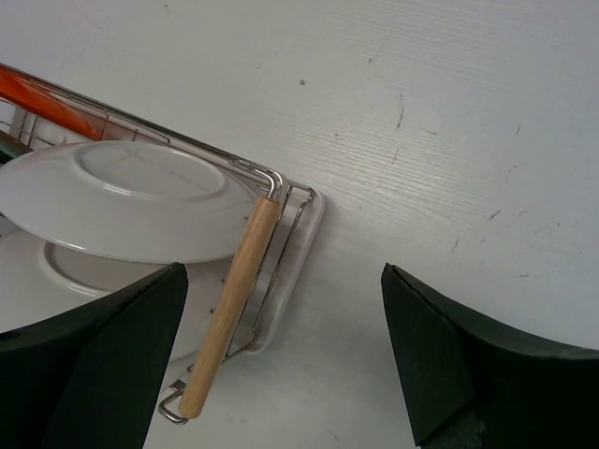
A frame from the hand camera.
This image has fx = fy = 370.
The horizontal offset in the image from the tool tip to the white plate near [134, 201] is 10.0 centimeters left.
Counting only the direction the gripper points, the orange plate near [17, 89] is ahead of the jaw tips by 20.9 centimeters.
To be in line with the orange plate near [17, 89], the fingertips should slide 23.9 centimeters left.
